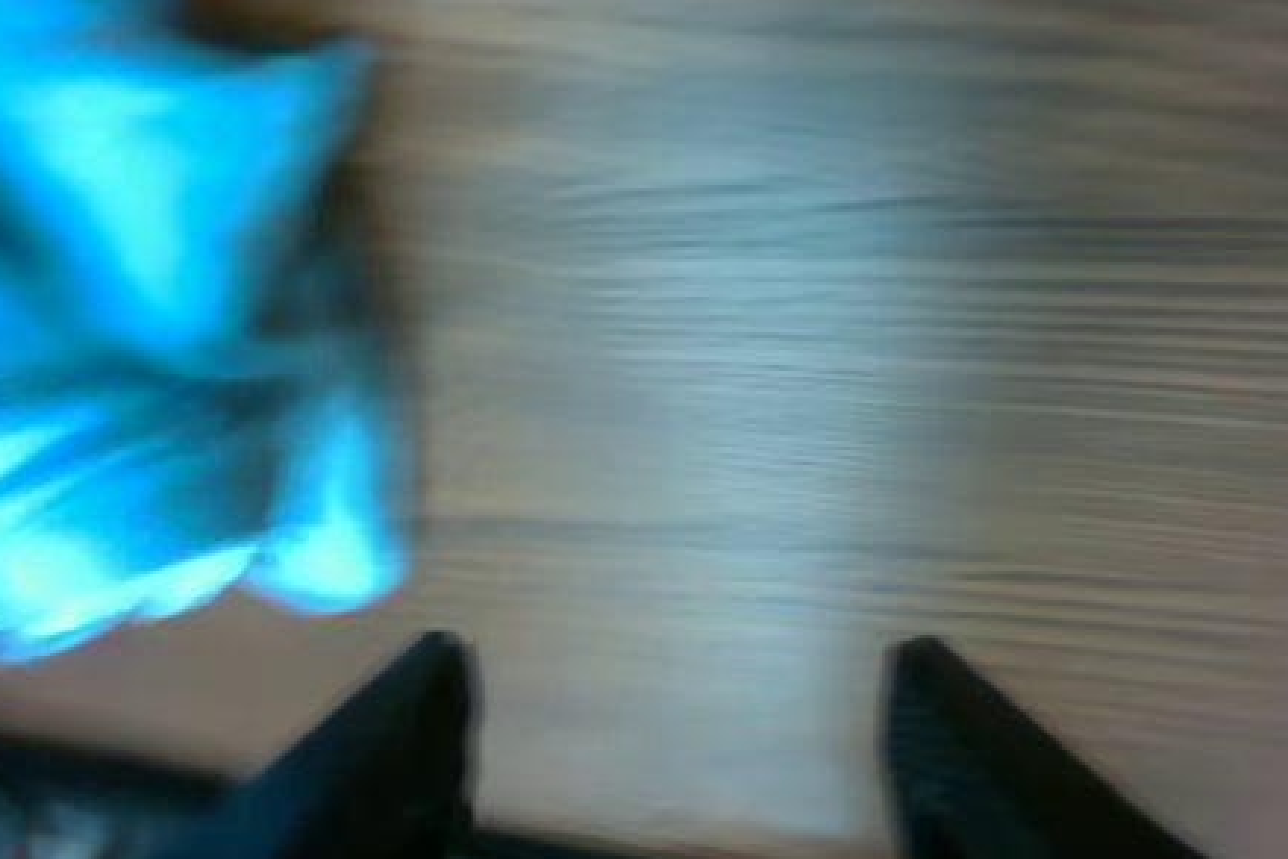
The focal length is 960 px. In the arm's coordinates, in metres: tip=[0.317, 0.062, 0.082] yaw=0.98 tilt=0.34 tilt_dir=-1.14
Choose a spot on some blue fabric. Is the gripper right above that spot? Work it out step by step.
Blue fabric: pixel (69, 425)
Where the gripper would land: (776, 199)
Error right in the image ≈ -0.116 m
Error up in the image ≈ -0.032 m
Image right, in the arm's axes = (cos(yaw), sin(yaw)) = (cos(0.98), sin(0.98)) = (0.557, 0.830)
Image up, in the arm's axes = (-sin(yaw), cos(yaw)) = (-0.830, 0.557)
Move = error right × image right + error up × image up = -0.116 × (0.557, 0.830) + (-0.032) × (-0.830, 0.557) = (-0.038, -0.114) m
New position = tip + move = (0.317, 0.062) + (-0.038, -0.114) = (0.279, -0.052) m
Length of the move = √((-0.038)² + (-0.114)²) = 0.120 m
Lined up (within 0.02 m)? 0.120 ≥ 0.02, so no
